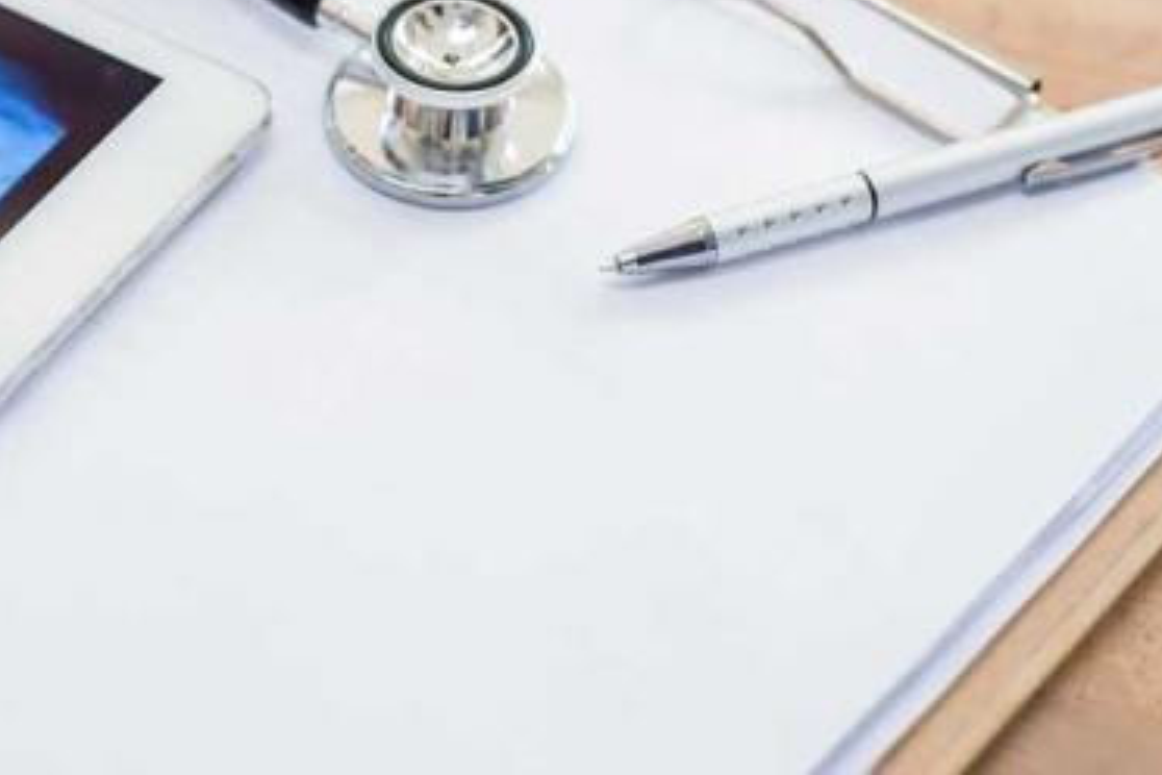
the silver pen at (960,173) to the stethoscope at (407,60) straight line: 11.1 centimetres.
